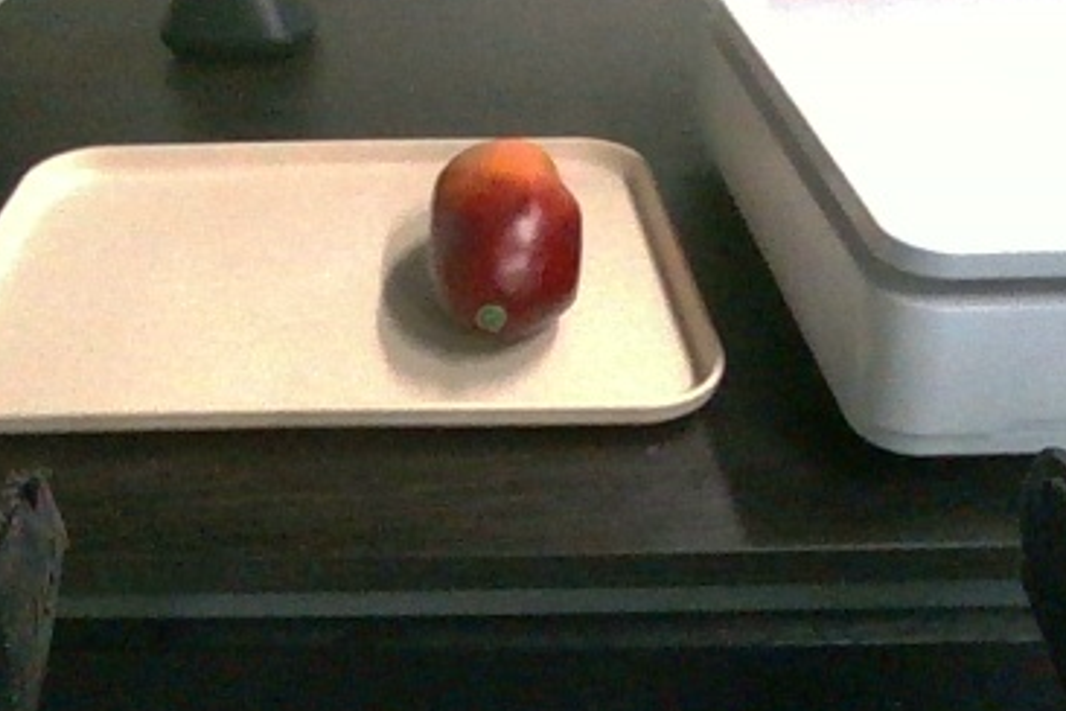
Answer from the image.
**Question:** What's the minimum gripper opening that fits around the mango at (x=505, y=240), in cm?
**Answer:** 5.6 centimeters.

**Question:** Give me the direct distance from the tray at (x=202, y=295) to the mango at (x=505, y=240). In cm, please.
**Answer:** 13.9 centimeters.

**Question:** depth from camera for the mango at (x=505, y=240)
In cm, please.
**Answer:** 42.6 centimeters.

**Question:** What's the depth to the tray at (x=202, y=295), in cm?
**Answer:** 48.8 centimeters.

